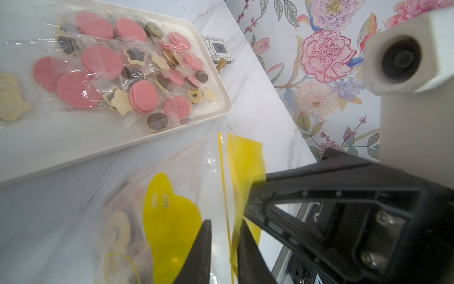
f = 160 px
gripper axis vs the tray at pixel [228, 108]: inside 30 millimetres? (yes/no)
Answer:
yes
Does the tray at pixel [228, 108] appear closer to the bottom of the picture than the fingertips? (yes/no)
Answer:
no
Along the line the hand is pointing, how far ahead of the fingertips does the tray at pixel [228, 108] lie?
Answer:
about 284 millimetres
